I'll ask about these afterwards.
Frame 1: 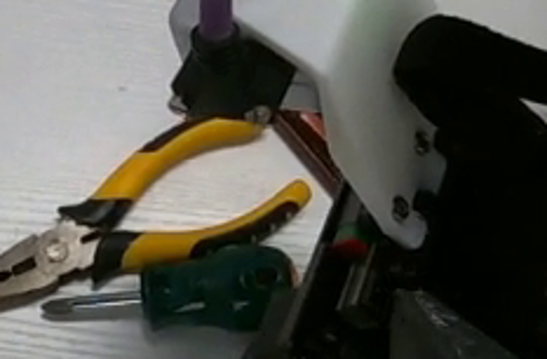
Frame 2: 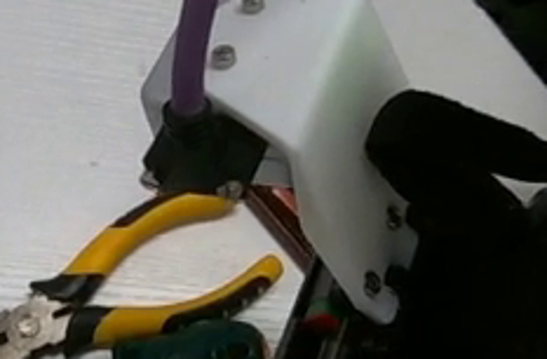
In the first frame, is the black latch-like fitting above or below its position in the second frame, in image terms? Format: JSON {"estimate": "above"}
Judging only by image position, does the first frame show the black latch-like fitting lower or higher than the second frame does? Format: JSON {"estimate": "higher"}
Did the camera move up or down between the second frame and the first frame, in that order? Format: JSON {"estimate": "down"}
